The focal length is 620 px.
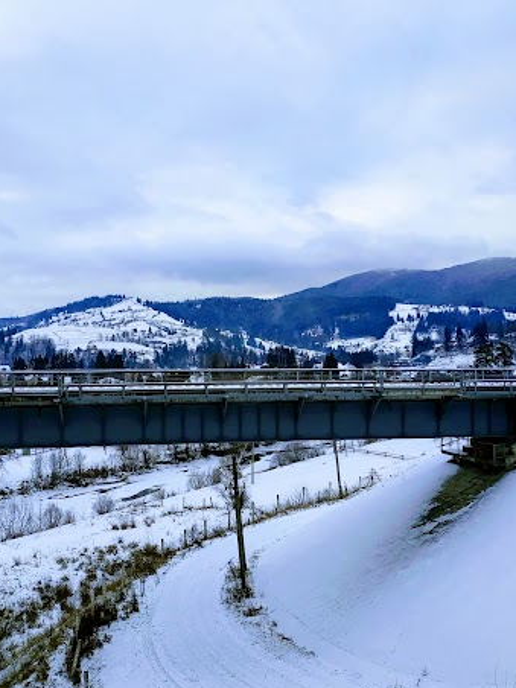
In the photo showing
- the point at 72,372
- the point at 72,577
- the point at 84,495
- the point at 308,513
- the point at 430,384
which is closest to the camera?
the point at 72,372

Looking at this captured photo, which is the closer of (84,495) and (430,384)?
(430,384)

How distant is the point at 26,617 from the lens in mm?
30425

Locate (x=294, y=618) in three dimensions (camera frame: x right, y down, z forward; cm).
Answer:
(147, 1111, 2499)

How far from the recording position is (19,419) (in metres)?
23.7

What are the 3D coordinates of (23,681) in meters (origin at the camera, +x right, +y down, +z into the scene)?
(-8.31, 11.98, 21.99)

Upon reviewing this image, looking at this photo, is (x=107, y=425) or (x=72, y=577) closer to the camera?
(x=107, y=425)

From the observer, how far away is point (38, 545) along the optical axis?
45.7 meters

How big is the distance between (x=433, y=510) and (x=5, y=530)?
41875 mm

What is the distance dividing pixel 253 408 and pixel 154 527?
89.1ft

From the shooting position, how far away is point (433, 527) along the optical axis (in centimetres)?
2693

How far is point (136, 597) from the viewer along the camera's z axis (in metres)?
29.5

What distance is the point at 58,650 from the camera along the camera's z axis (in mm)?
24439

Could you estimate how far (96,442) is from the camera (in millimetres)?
24388

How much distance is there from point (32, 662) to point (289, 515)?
985 inches

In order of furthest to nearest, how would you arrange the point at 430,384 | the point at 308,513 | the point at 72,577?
1. the point at 308,513
2. the point at 72,577
3. the point at 430,384

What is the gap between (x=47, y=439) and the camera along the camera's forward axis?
2399 cm

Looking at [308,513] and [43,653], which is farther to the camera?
[308,513]

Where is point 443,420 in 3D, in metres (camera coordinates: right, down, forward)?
(8.16, 3.41, 27.31)

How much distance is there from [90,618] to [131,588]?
15.0 ft

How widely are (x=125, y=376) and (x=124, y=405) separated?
291 centimetres

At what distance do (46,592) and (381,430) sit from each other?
2099cm

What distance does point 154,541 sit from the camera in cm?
4424
